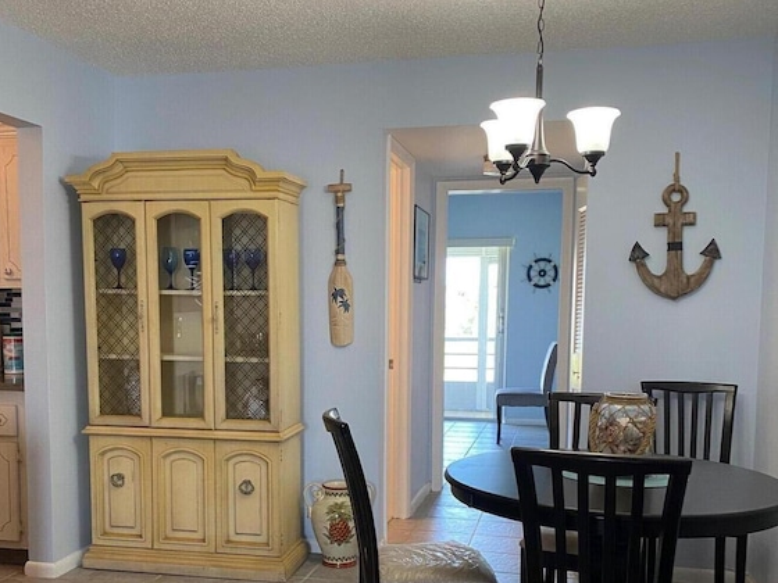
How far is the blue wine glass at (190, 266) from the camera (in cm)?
421.9
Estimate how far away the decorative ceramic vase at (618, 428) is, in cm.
275.4
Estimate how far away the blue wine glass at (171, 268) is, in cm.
424.2
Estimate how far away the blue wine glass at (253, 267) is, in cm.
419.1
